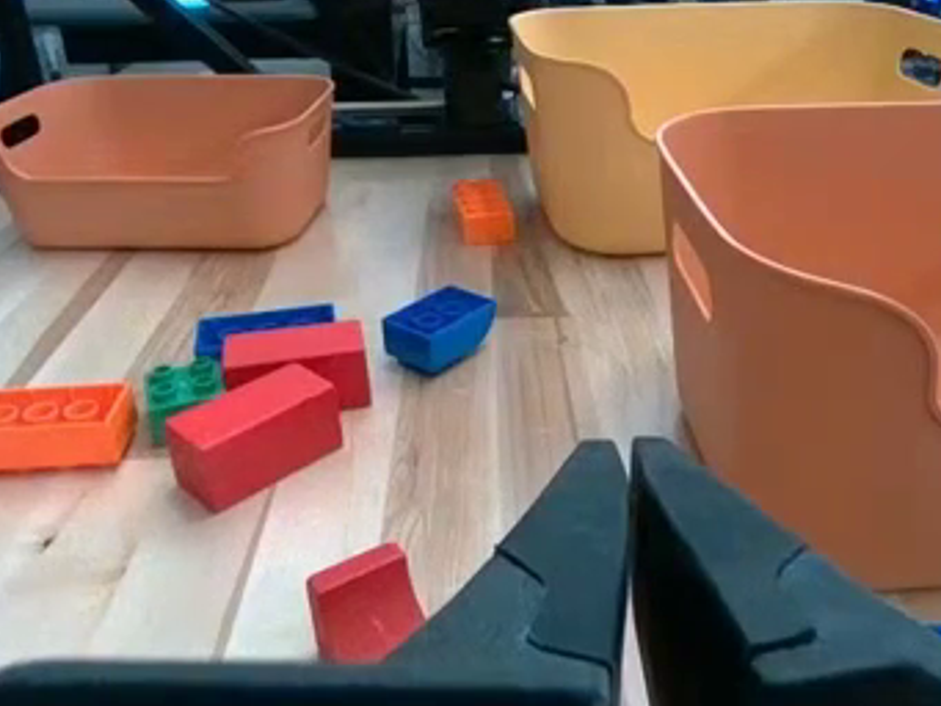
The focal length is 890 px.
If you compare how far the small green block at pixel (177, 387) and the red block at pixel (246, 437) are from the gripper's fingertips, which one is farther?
The small green block.

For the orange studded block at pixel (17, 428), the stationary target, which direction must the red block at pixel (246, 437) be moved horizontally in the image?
Left.

